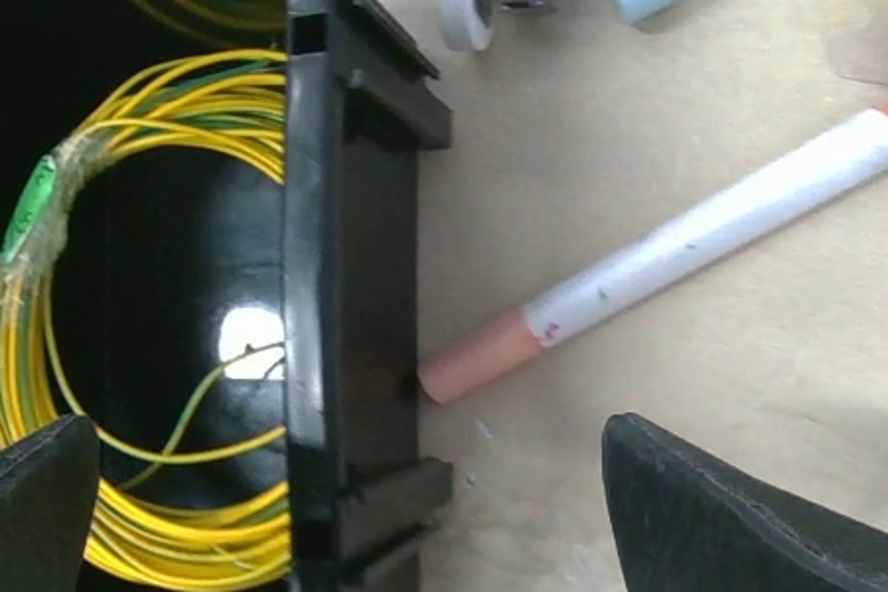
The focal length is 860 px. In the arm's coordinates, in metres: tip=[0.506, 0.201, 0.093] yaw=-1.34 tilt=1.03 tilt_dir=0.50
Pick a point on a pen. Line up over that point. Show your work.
Pen: at (879, 137)
Spot straight below the gripper: (353, 430)
Offset right in the picture ≈ 0.092 m
Offset up in the picture ≈ 0.060 m
Picture right, in the arm's axes = (cos(yaw), sin(yaw)) = (cos(-1.34), sin(-1.34)) = (0.229, -0.973)
Picture up, in the arm's axes = (-sin(yaw), cos(yaw)) = (0.973, 0.229)
Move = offset right × picture right + offset up × picture up = 0.092 × (0.229, -0.973) + 0.060 × (0.973, 0.229) = (0.079, -0.076) m
Target = tip + move = (0.506, 0.201) + (0.079, -0.076) = (0.585, 0.125) m
Distance to move = √(0.079² + (-0.076)²) = 0.110 m
Lined up already (within 0.02 m)? 0.110 ≥ 0.02, so no
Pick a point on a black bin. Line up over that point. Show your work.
Black bin: at (6, 24)
Spot straight below the gripper: (353, 430)
Offset right in the picture ≈ -0.092 m
Offset up in the picture ≈ 0.094 m
Picture right, in the arm's axes = (cos(yaw), sin(yaw)) = (cos(-1.34), sin(-1.34)) = (0.229, -0.973)
Picture up, in the arm's axes = (-sin(yaw), cos(yaw)) = (0.973, 0.229)
Move = offset right × picture right + offset up × picture up = -0.092 × (0.229, -0.973) + 0.094 × (0.973, 0.229) = (0.070, 0.111) m
Target = tip + move = (0.506, 0.201) + (0.070, 0.111) = (0.576, 0.312) m
Distance to move = √(0.070² + 0.111²) = 0.131 m
Lined up already (within 0.02 m)? 0.131 ≥ 0.02, so no
